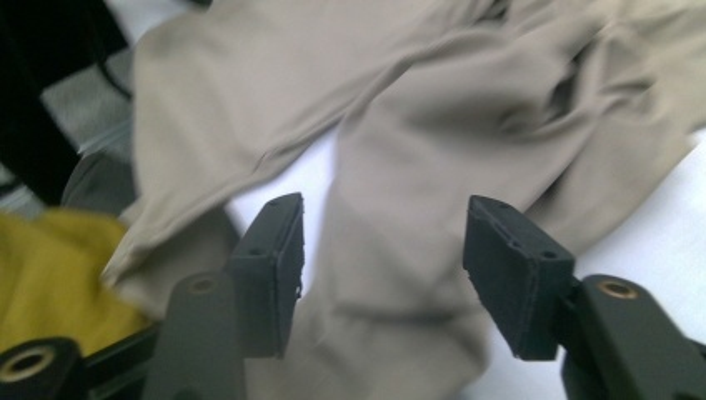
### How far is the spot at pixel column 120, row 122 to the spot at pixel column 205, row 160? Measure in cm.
About 124.4 cm

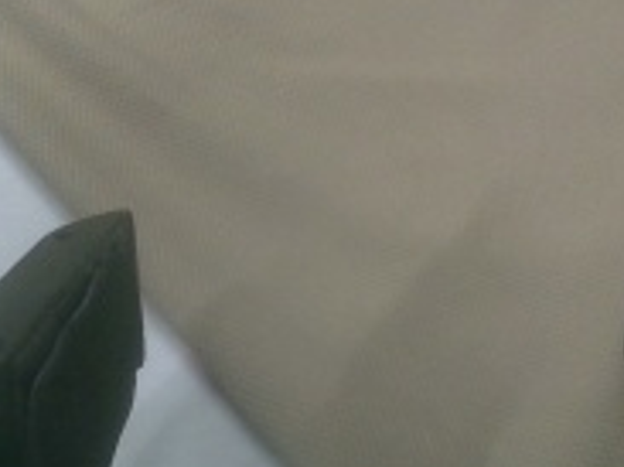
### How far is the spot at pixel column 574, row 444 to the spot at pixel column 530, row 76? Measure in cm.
About 7.4 cm

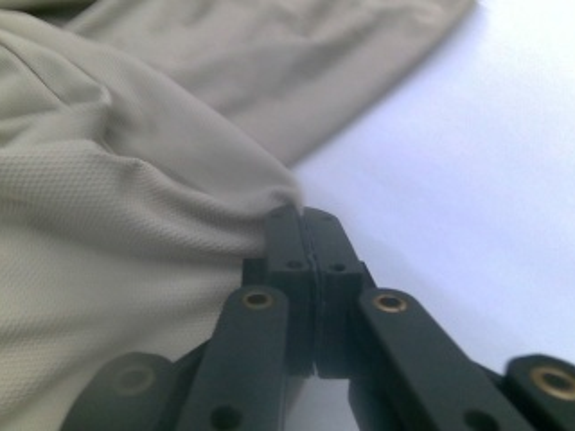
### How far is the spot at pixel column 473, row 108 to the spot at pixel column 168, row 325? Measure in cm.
About 15.9 cm

